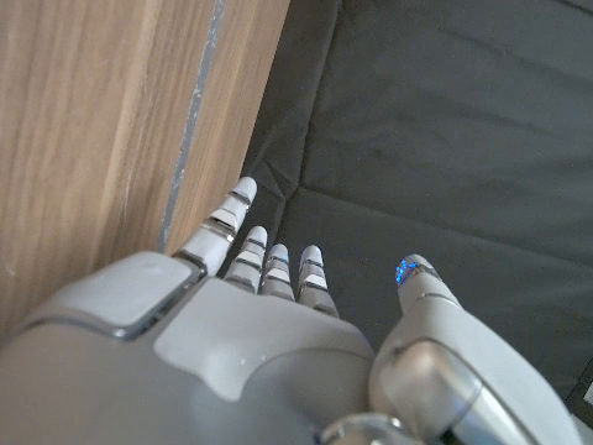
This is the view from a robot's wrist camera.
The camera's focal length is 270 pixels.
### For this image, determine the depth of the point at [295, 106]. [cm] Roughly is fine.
48

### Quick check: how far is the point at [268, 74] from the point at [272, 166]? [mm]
139

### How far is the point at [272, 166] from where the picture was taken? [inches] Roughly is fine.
20

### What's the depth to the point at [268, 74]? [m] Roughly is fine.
0.47

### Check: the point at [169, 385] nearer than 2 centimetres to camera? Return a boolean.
False

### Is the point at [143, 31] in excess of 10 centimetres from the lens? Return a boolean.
True

